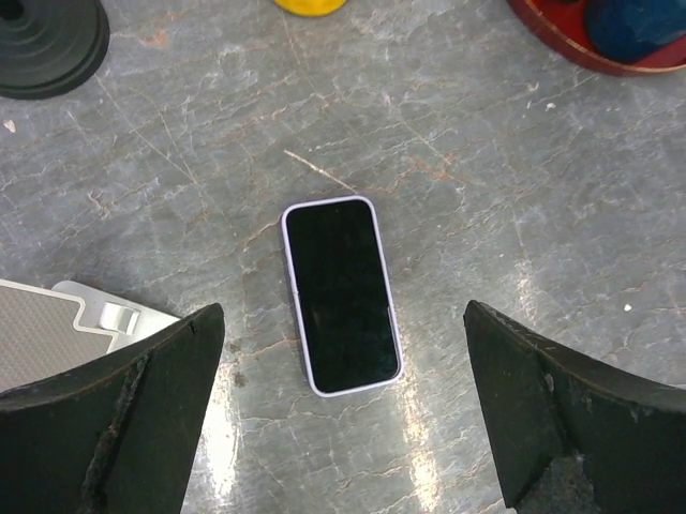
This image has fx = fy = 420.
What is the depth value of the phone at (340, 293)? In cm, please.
32.7 centimeters
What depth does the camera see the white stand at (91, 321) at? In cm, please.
24.6 centimeters
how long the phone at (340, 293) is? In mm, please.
151 millimeters
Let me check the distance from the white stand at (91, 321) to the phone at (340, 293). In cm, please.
16.7 centimeters
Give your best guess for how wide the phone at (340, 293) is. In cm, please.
7.7 centimeters
